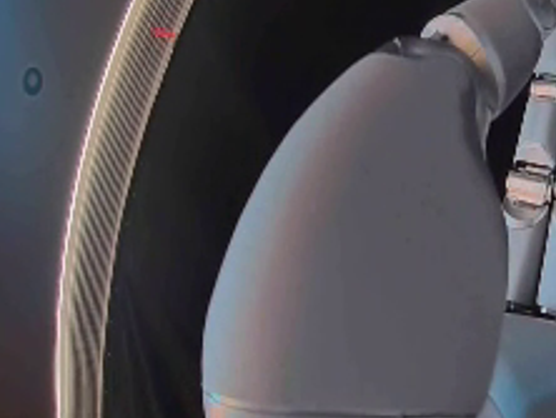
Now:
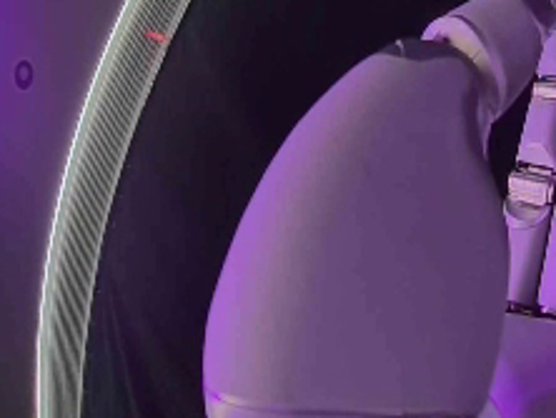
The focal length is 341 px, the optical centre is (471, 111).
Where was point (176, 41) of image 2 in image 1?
[184, 36]
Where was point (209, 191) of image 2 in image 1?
[221, 181]
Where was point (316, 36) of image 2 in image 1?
[324, 19]
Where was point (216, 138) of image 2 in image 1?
[227, 128]
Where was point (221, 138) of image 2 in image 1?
[232, 128]
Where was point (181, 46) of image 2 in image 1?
[188, 41]
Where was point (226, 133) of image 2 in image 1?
[237, 122]
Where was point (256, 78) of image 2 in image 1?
[265, 66]
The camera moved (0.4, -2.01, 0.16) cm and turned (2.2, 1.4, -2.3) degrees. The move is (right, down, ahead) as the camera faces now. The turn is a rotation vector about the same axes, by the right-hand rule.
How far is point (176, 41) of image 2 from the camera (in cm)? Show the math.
Match in image 1: (184, 36)
Lens distortion: too large to triangulate
Depth ≈ 106.2 cm
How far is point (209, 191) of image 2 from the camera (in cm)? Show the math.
Match in image 1: (221, 181)
Lens distortion: too large to triangulate
Depth ≈ 75.7 cm
